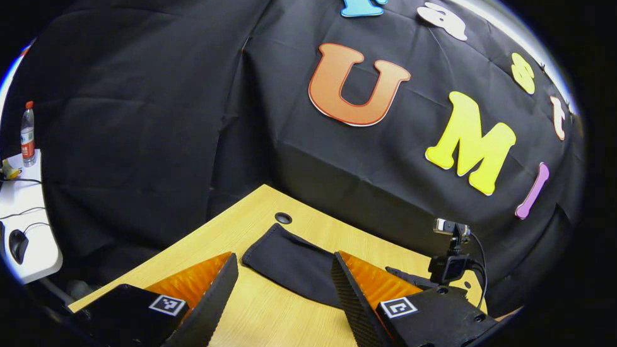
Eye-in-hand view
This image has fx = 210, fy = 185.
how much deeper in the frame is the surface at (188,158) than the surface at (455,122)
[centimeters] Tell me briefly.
About 12.9 cm further away.
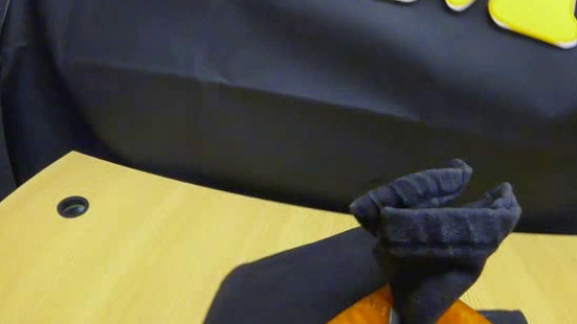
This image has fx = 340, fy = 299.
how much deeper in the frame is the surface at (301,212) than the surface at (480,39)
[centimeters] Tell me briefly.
About 14.7 cm further away.
